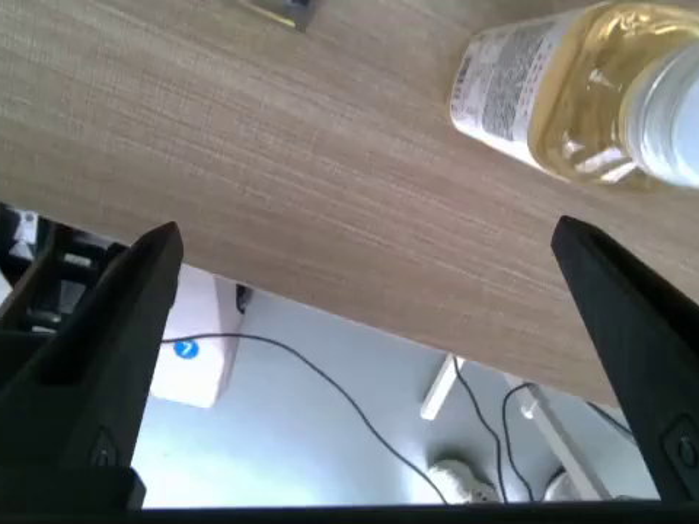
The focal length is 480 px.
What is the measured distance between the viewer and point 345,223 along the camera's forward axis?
0.303 m

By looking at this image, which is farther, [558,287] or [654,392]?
[558,287]

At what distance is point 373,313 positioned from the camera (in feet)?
1.085

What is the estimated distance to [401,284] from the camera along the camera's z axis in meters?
0.323

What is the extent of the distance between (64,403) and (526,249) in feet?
0.984

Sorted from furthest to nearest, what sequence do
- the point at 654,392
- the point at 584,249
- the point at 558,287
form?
the point at 558,287, the point at 584,249, the point at 654,392

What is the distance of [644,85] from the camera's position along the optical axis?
12.4cm

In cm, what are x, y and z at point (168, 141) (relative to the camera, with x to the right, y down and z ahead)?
(-10.7, -7.1, 27.4)

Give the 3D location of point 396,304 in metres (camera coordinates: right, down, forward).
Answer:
(0.032, 0.029, 0.329)

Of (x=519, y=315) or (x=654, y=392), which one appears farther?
(x=519, y=315)

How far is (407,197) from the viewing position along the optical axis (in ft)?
0.981

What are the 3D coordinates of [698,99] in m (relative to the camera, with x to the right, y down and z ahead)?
(0.080, -0.037, 0.111)

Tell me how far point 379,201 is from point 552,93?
6.15 inches

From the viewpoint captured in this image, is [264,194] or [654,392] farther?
[264,194]

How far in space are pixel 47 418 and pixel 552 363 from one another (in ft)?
1.164

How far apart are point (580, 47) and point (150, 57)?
21.6 cm

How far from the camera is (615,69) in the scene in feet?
0.435

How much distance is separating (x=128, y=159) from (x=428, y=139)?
0.588ft

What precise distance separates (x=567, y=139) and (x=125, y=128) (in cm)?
23.4

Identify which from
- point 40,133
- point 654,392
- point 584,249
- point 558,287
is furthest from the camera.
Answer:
point 558,287

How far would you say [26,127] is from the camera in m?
0.264

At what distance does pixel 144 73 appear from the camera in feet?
0.845

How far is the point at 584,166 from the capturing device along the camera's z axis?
15.2 cm
